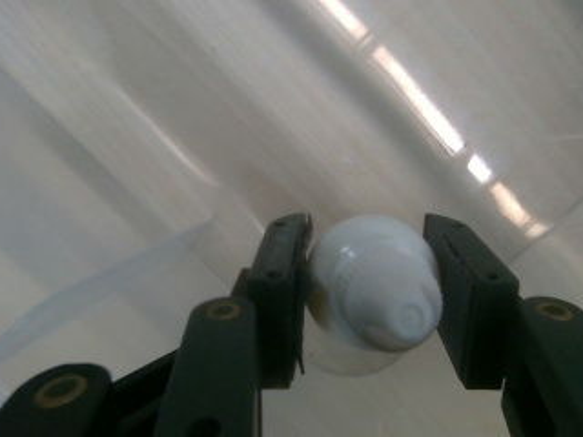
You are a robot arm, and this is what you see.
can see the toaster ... NO
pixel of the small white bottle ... column 378, row 288
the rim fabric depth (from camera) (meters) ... no rim fabric in this image
